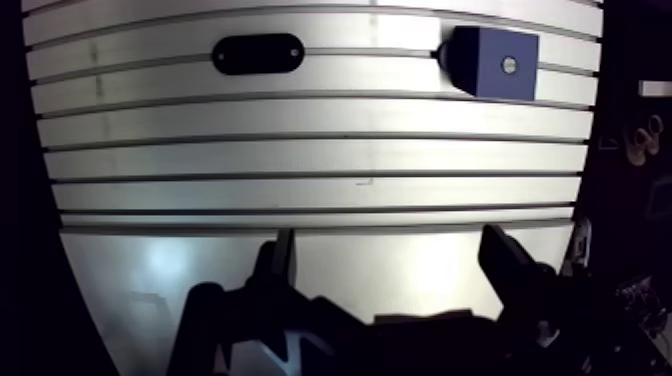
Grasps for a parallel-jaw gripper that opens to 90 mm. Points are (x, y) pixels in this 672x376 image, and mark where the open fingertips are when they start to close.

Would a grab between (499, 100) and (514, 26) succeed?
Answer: Yes

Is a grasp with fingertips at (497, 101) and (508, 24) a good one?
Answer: Yes

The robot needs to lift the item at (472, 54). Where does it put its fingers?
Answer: [[485, 100], [489, 21]]

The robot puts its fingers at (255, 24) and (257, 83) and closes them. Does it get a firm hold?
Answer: Yes

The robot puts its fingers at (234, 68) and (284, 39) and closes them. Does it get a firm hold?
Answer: No

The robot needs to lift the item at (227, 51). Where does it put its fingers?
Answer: [[258, 25], [259, 82]]

